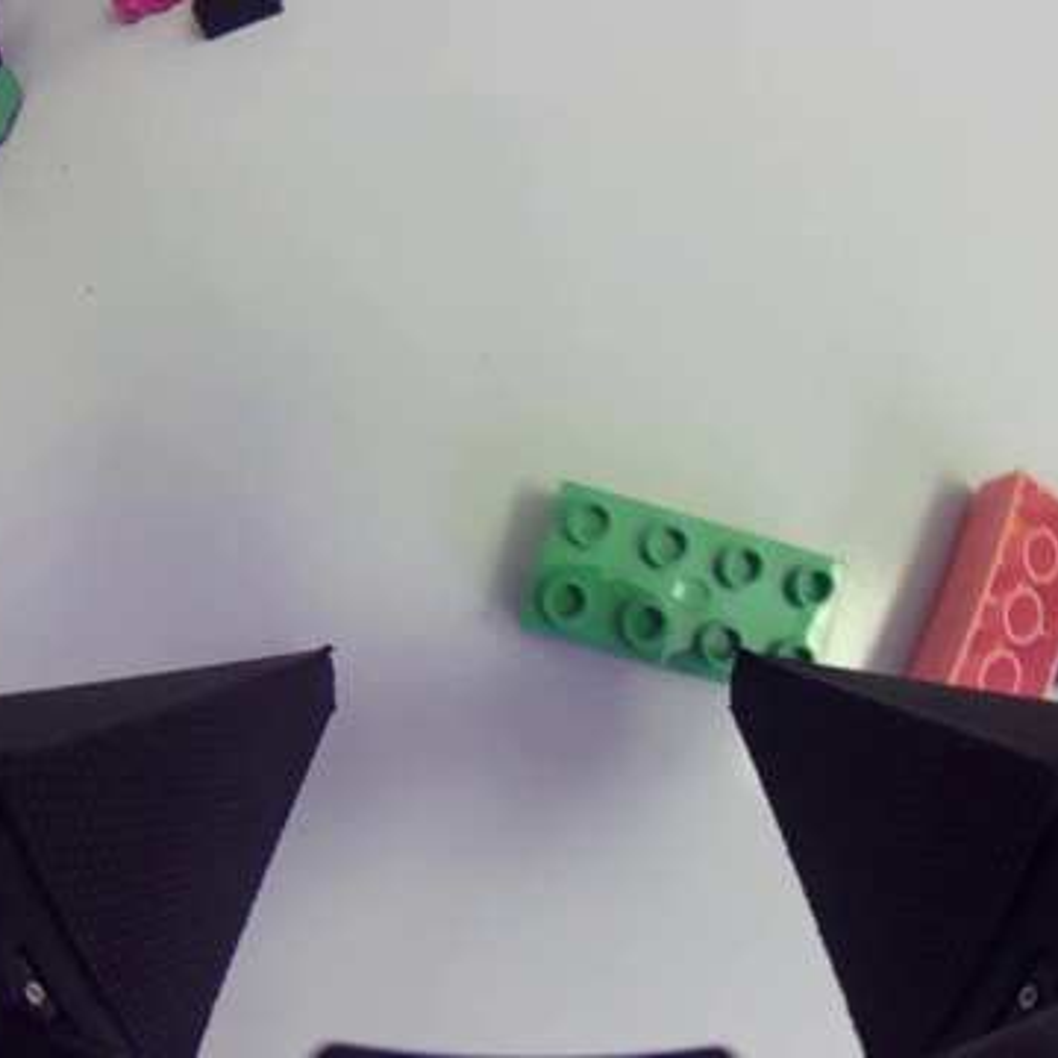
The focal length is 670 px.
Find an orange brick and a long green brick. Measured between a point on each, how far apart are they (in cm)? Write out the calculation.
Orange brick: at (1015, 592), depth ≈ 12.6 cm
Long green brick: at (683, 577), depth ≈ 13.1 cm
Difference in the image plane ≈ 8.2 cm
Depth difference = 13.1 − 12.6 = 0.5 cm
Total distance = √(difference in the image plane² + depth difference²) = √(8.2² + 0.5²) = 8.2 cm
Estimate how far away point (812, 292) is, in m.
0.16
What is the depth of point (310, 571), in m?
0.15
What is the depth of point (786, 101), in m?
0.17
